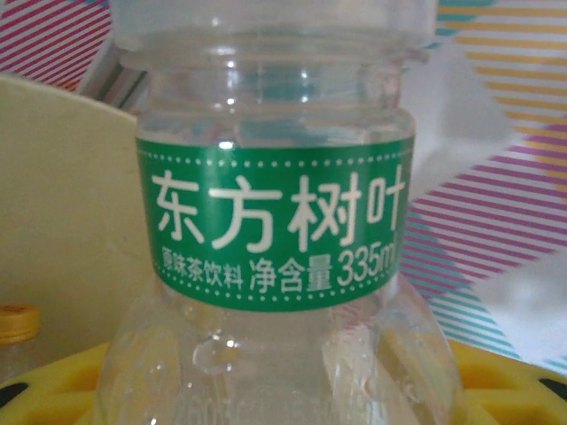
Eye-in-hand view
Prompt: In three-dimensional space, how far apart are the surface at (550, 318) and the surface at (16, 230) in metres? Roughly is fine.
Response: Straight line: 0.38 m.

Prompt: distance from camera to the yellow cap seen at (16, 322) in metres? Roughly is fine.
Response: That's 0.22 m.

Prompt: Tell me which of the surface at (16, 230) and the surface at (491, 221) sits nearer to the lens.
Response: Should be the surface at (16, 230).

